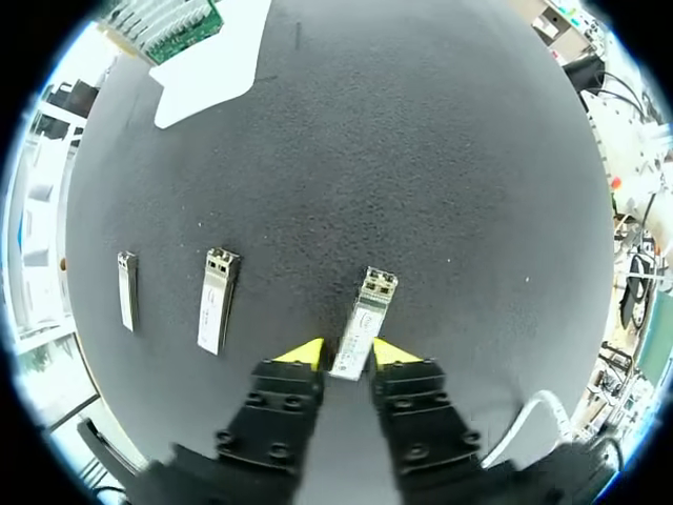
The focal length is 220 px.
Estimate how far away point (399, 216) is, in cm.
10.1
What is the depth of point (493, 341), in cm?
10.5
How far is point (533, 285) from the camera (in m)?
0.104
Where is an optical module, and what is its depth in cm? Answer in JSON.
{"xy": [362, 314], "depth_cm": 9.5}
